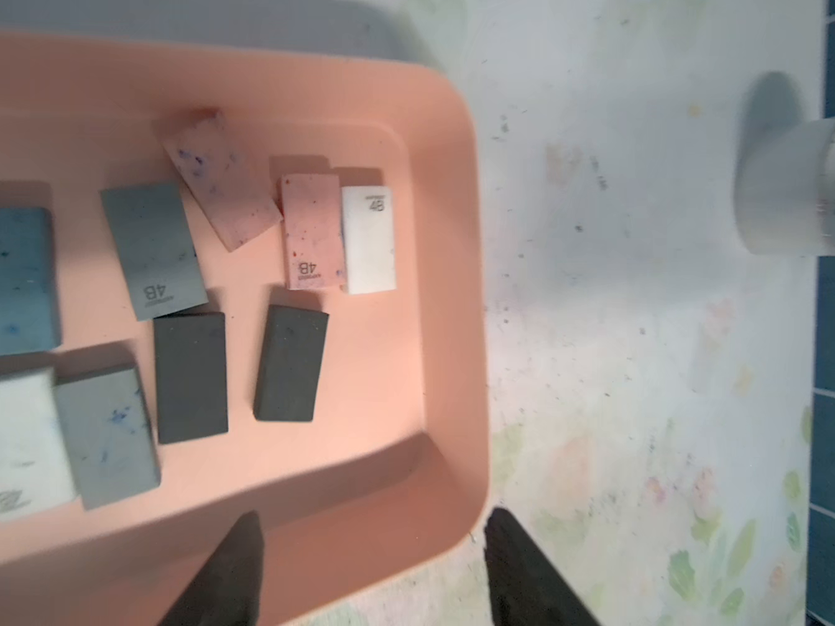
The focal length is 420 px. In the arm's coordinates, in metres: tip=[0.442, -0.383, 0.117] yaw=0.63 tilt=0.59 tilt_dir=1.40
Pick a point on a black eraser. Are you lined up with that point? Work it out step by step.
Black eraser: at (191, 337)
Going straight down, the gripper lands at: (282, 395)
Error right in the image ≈ -0.034 m
Error up in the image ≈ 0.027 m
Image right, in the arm's axes = (cos(yaw), sin(yaw)) = (cos(0.63), sin(0.63)) = (0.808, 0.589)
Image up, in the arm's axes = (-sin(yaw), cos(yaw)) = (-0.589, 0.808)
Move = error right * image right + error up * image up = -0.034 * (0.808, 0.589) + 0.027 * (-0.589, 0.808) = (-0.043, 0.002) m
New position = tip + move = (0.442, -0.383) + (-0.043, 0.002) = (0.399, -0.381) m
Length of the move = sqrt((-0.043)^2 + 0.002^2) = 0.043 m
Lined up (within 0.02 m)? 0.043 >= 0.02, so no
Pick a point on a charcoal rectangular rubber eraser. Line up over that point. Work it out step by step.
Charcoal rectangular rubber eraser: at (295, 332)
Going straight down, the gripper lands at: (282, 395)
Error right in the image ≈ 0.005 m
Error up in the image ≈ 0.024 m
Image right, in the arm's axes = (cos(yaw), sin(yaw)) = (cos(0.63), sin(0.63)) = (0.808, 0.589)
Image up, in the arm's axes = (-sin(yaw), cos(yaw)) = (-0.589, 0.808)
Move = error right * image right + error up * image up = 0.005 * (0.808, 0.589) + 0.024 * (-0.589, 0.808) = (-0.010, 0.022) m
New position = tip + move = (0.442, -0.383) + (-0.010, 0.022) = (0.432, -0.361) m
Length of the move = sqrt((-0.010)^2 + 0.022^2) = 0.024 m
Already lined up (within 0.02 m)? 0.024 >= 0.02, so no
